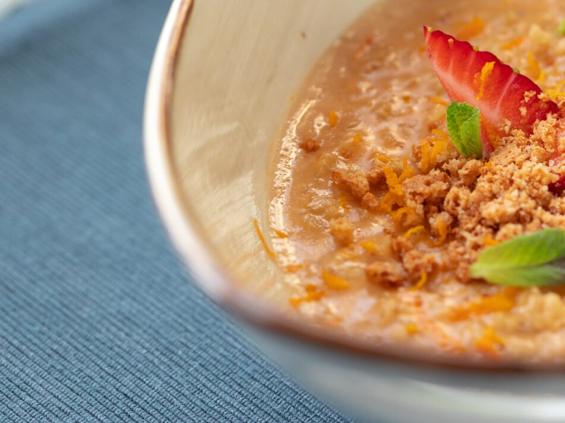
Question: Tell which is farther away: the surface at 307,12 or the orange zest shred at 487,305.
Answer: surface at 307,12

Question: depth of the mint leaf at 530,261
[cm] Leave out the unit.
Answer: 25.0

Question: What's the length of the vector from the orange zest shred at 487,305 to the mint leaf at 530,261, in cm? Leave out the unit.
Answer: 1.1

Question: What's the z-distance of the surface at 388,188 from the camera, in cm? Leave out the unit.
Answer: 27.3

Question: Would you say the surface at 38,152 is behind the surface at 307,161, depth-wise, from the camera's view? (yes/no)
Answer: yes

